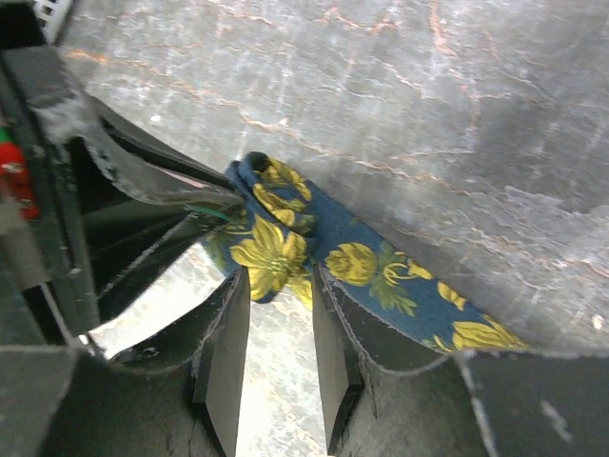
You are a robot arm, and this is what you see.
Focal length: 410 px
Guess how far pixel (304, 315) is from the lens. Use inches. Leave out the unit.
8.5
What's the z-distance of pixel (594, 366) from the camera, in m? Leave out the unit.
0.034
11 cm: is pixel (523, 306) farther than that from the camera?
yes
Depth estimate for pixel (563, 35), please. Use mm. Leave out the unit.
169
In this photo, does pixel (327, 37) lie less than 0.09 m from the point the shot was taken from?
no
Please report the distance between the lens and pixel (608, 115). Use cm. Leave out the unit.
16.1
